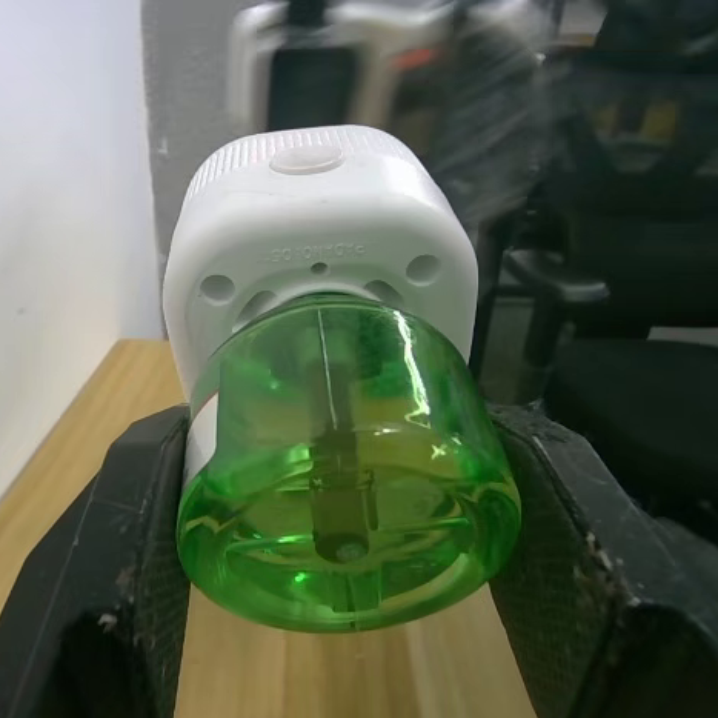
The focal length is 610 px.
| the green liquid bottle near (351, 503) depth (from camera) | 7 cm |
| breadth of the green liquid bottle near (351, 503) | 4 cm |
